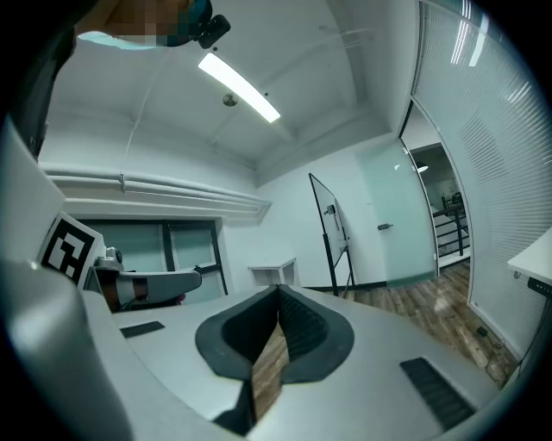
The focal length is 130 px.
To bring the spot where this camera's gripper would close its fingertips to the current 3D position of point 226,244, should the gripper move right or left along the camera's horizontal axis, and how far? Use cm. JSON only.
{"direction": "left", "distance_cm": 91.8}

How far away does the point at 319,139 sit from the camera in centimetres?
240.1

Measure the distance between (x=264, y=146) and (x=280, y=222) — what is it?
1.87 metres

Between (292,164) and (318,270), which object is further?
(292,164)

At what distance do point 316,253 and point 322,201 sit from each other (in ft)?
4.69

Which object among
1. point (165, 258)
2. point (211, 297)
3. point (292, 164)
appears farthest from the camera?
point (292, 164)

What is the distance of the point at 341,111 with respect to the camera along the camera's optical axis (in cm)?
209.5

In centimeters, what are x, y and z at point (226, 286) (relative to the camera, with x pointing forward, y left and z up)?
(223.4, 97.8, -125.1)

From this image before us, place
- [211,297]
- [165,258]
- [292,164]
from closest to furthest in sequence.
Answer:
1. [165,258]
2. [211,297]
3. [292,164]

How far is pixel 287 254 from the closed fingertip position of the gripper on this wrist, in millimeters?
2711

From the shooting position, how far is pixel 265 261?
2756 millimetres

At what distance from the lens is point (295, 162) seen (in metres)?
2.70

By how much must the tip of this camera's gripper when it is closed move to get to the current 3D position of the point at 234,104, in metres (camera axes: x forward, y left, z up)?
(1.226, 0.569, 1.591)

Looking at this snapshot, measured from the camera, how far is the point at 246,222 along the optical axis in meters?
2.80

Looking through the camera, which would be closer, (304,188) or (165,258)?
(165,258)

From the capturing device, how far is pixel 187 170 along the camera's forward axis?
6.120ft

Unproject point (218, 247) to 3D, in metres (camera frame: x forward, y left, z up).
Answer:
(2.337, 1.130, -0.513)

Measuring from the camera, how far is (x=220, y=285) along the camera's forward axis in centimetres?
223.9

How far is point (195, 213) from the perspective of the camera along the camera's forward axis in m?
1.94

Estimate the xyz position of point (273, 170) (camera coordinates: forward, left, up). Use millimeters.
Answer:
(3015, 95, 1204)

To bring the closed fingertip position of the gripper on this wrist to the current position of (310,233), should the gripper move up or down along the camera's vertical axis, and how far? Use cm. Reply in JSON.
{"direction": "down", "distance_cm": 19.6}

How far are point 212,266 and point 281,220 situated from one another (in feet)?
5.46

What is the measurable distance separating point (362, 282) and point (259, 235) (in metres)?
2.34

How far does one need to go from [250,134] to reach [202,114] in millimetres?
1034

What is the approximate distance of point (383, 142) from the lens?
164.5 cm

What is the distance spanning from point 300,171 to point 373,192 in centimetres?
142.0
